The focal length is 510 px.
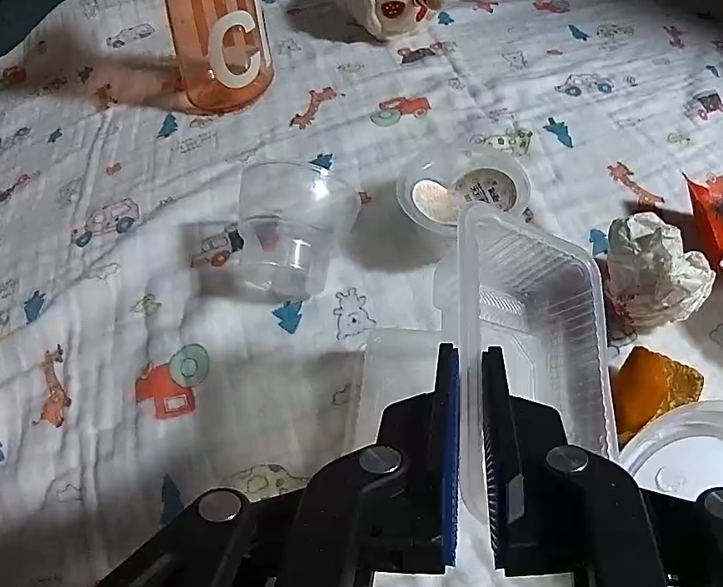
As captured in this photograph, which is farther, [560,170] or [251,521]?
[560,170]

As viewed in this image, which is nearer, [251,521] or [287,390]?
[251,521]

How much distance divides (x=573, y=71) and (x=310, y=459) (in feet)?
1.16

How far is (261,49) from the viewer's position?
0.34 m

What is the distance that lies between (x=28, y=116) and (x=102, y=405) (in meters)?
0.33

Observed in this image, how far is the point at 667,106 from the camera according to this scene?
33.4 cm

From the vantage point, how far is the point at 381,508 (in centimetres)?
7.5

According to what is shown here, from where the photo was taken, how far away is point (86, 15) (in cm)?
43.9

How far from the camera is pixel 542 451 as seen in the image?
8.1 centimetres

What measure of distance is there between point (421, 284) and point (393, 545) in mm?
199

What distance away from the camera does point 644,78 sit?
0.36 metres

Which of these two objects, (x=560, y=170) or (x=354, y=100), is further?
(x=354, y=100)

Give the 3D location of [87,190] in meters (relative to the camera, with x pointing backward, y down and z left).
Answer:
(-0.331, -0.067, 0.203)

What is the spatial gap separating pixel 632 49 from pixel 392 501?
471 mm

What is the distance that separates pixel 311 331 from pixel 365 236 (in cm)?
6.5

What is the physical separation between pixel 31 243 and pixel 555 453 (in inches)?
14.02

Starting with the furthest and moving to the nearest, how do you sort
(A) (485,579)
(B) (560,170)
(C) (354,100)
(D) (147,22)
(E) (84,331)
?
1. (D) (147,22)
2. (C) (354,100)
3. (B) (560,170)
4. (E) (84,331)
5. (A) (485,579)

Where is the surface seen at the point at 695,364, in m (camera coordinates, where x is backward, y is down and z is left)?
(-0.216, 0.040, -0.164)

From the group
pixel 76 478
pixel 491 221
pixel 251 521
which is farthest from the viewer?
pixel 76 478

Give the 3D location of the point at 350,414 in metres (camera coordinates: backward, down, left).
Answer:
(-0.227, 0.054, 0.006)

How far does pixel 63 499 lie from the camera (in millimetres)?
208

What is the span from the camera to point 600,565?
0.170 ft

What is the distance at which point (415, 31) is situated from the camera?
1.344ft
